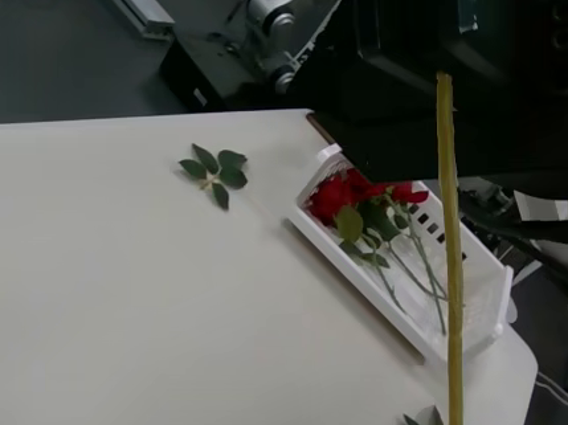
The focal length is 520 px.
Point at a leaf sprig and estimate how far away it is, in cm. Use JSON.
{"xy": [211, 172], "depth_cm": 74.1}
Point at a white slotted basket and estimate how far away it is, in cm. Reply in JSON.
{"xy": [486, 287], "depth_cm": 91.5}
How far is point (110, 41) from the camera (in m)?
2.230
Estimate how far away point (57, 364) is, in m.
0.435
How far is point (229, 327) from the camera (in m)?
0.585
